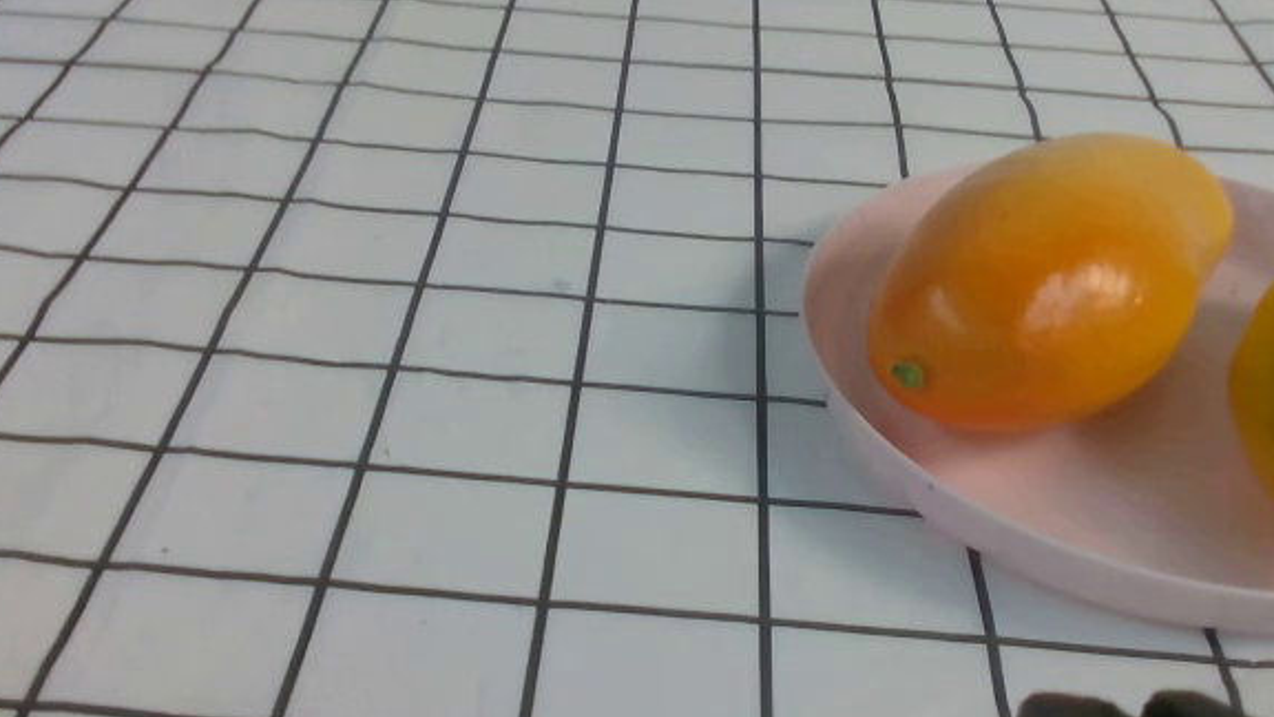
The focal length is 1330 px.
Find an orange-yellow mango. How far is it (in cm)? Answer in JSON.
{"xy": [1053, 284], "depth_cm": 29.4}
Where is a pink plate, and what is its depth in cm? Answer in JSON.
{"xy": [1064, 547], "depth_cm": 27.8}
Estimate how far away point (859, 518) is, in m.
0.31
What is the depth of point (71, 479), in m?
0.32
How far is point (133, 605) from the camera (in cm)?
28.9
